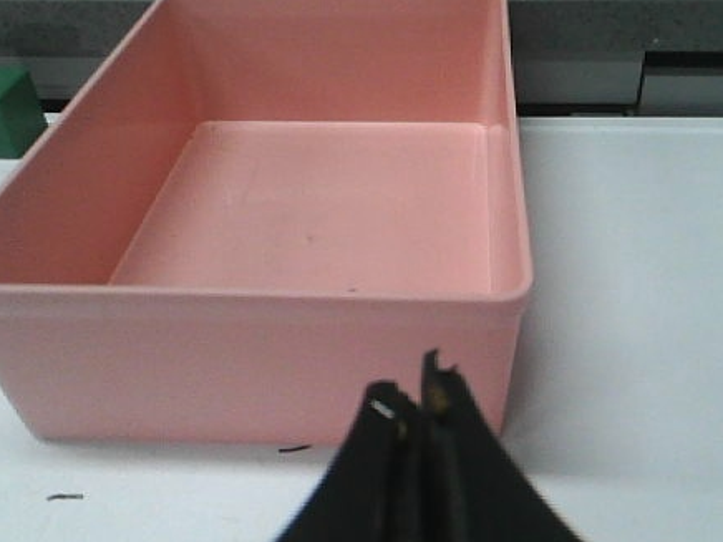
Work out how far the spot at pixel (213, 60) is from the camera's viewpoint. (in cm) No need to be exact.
59 cm.
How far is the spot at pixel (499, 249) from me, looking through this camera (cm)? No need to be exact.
42 cm.
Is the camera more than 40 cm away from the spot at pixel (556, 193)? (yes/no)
Yes.
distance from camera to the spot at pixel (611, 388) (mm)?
405 mm.
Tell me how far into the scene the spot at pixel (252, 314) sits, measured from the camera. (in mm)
323 mm.
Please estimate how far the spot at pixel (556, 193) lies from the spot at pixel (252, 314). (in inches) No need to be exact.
11 in.
